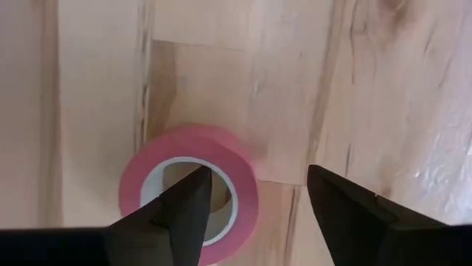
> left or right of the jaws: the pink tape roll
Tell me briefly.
Looks like left.
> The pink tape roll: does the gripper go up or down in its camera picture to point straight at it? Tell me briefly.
In the picture, up.
